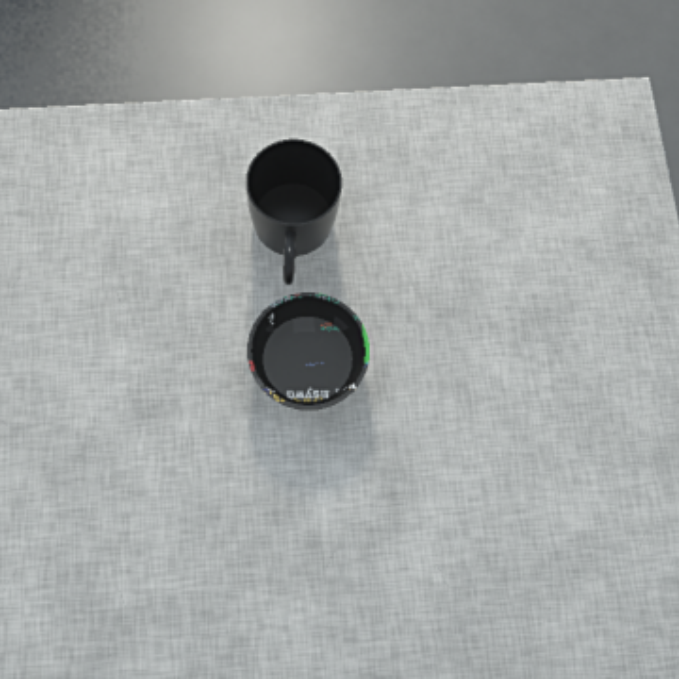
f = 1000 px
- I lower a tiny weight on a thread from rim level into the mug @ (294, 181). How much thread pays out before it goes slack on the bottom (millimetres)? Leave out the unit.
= 75
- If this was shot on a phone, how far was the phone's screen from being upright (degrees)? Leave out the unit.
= 71
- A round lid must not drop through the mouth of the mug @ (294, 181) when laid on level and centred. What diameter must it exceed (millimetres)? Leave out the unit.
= 81
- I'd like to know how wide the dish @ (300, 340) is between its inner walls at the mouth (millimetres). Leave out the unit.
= 102
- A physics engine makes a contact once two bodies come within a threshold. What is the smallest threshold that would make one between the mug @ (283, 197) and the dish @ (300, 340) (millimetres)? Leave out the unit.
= 9
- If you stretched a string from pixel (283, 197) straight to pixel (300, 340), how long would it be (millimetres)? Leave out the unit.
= 146
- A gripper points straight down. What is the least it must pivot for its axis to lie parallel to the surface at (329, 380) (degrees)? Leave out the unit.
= 89
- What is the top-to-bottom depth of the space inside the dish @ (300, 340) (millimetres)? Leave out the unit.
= 27
